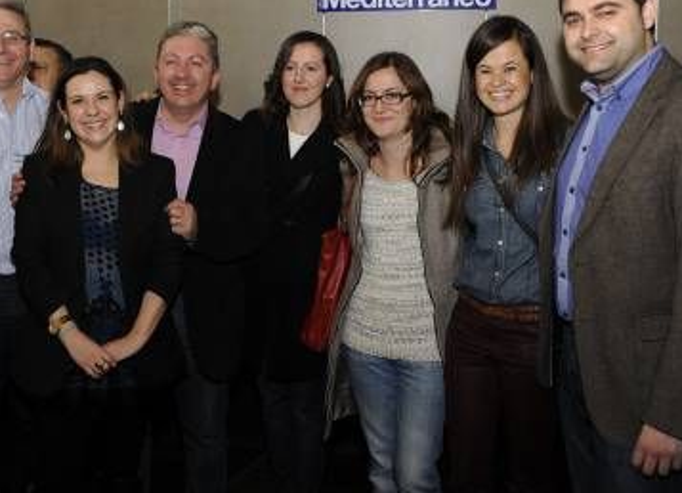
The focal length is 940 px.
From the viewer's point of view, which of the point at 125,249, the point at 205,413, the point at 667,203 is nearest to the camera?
the point at 667,203

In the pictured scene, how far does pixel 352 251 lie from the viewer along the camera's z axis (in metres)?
3.04

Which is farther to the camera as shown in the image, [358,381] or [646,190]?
[358,381]

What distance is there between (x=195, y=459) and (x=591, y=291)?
1670 millimetres

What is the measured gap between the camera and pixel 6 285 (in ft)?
10.7

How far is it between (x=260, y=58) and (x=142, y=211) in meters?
3.29

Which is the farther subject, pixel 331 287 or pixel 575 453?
pixel 331 287

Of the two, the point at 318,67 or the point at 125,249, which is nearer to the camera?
the point at 125,249

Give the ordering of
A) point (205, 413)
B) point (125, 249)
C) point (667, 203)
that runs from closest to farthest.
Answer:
point (667, 203), point (125, 249), point (205, 413)

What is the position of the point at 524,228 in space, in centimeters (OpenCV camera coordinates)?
(51, -5, 269)

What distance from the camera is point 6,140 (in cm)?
328

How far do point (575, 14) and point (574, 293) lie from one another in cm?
65

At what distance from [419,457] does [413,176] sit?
86cm

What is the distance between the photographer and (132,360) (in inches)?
107

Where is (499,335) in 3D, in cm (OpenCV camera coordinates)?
(45, 25, 272)

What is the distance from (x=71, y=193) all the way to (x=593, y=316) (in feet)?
4.78

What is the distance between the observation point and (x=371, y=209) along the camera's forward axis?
2.93 m

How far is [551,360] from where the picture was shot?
8.18ft

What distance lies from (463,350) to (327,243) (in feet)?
1.90

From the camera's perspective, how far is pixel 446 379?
112 inches

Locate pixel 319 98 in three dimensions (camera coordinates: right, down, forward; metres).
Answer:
(-0.08, -0.52, 3.32)

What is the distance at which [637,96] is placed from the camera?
217cm

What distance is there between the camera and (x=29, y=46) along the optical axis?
11.3 ft
